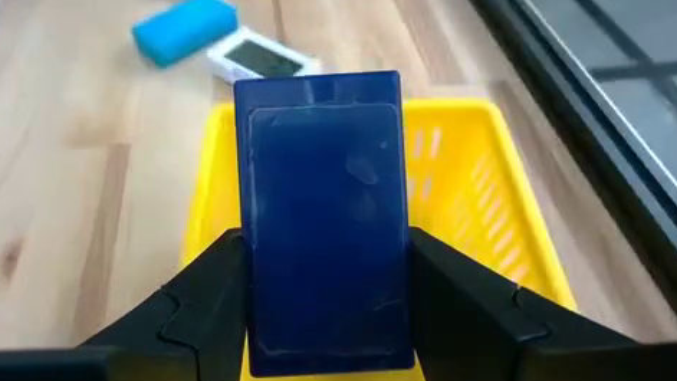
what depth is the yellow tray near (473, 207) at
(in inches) Close to 7.4in.
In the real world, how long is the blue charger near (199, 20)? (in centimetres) It's about 6.8cm long.
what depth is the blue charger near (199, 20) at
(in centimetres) About 30.5cm from the camera.
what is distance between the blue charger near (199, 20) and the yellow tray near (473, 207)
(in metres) Looks like 0.211m.
